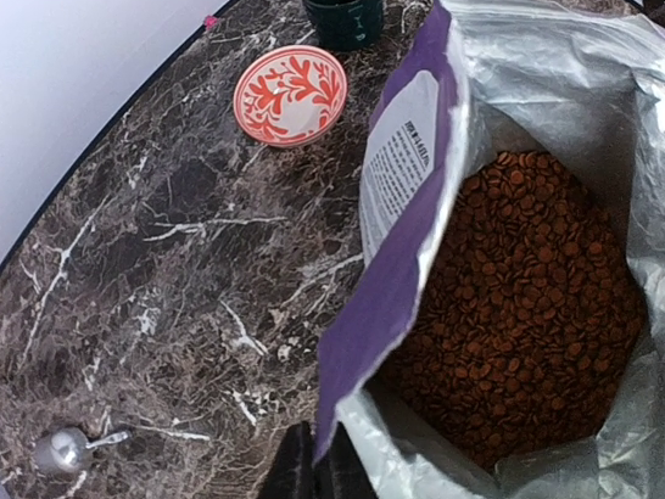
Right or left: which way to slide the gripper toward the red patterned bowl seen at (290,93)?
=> left
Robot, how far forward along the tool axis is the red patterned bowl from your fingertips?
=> roughly 394mm
